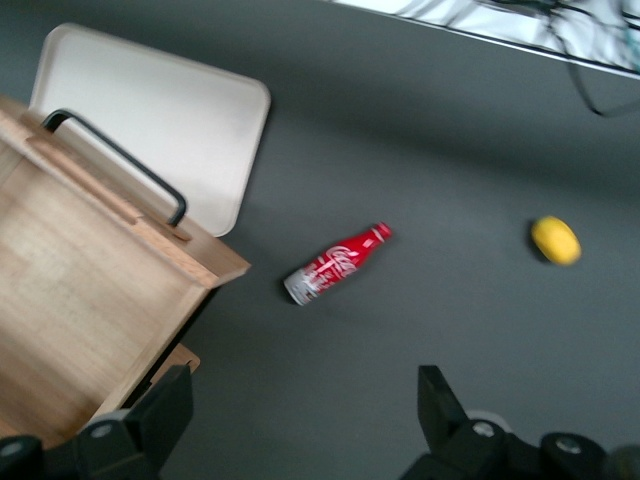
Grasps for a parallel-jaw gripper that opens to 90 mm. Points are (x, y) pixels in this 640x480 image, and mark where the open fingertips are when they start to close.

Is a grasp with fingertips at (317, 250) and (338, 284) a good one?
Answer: Yes

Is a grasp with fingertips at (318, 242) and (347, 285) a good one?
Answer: Yes

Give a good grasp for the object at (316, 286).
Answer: [[328, 241], [352, 278]]

